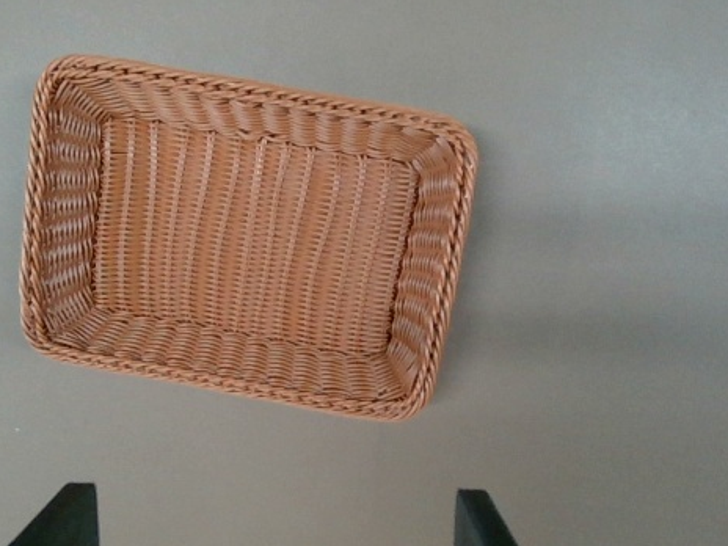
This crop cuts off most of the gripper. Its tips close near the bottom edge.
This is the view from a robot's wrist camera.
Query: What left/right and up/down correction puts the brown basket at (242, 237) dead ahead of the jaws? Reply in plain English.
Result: Needs 5.5 cm left and 7.7 cm up to point at the brown basket.
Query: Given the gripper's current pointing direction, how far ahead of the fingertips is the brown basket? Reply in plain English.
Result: 38.0 cm more.
